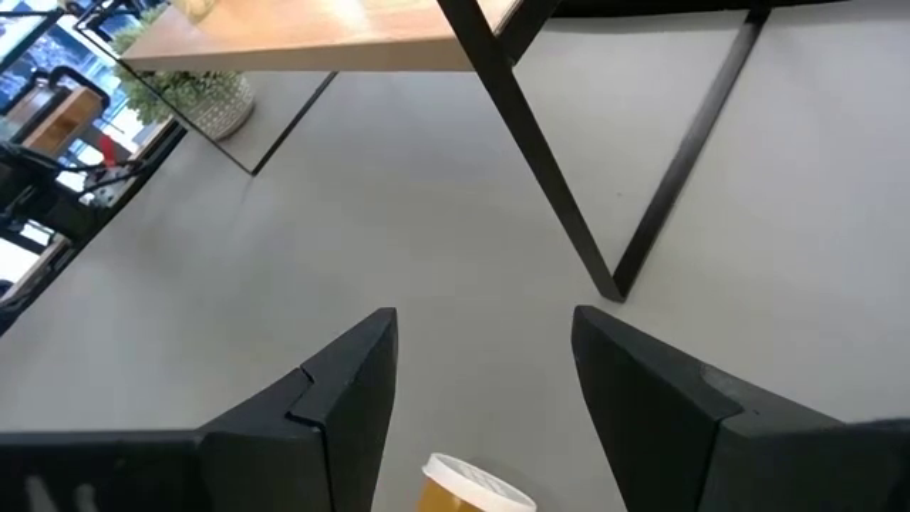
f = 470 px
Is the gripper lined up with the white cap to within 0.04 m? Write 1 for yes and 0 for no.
0

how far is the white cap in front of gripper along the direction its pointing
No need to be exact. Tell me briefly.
0.04 m or so.

